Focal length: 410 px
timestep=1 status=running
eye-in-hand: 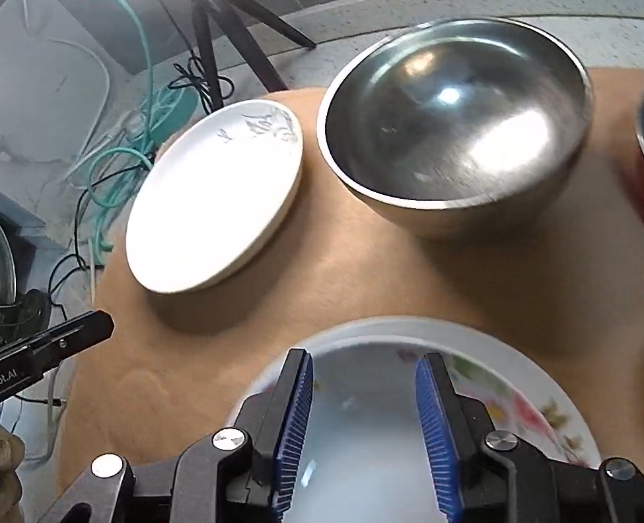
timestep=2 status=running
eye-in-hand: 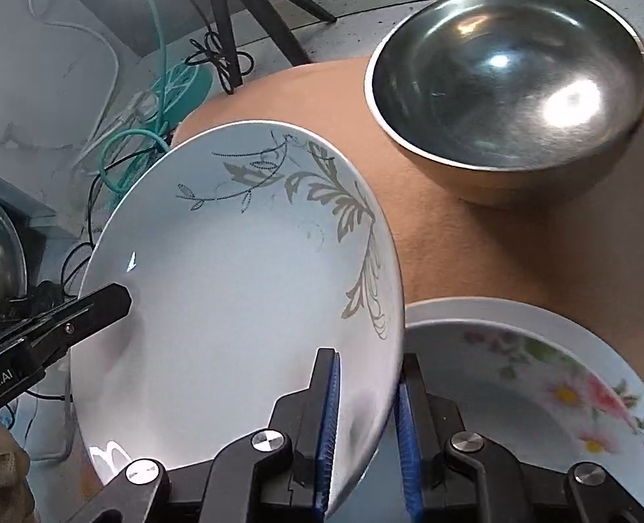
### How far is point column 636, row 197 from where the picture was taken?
It's roughly 170 millimeters from the lens.

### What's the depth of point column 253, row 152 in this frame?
It's 175 millimeters away.

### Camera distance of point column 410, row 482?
74 millimeters.

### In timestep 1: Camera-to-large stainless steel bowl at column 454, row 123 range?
Approximately 228 millimeters.

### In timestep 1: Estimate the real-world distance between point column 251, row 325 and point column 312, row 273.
That's roughly 54 millimeters.

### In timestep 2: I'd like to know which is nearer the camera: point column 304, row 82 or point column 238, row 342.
Point column 238, row 342 is nearer.

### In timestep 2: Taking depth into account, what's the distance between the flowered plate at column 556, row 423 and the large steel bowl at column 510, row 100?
172 millimeters or so.

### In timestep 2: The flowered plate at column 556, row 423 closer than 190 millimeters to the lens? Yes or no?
Yes.

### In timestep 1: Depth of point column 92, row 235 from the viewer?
499 millimeters or so.

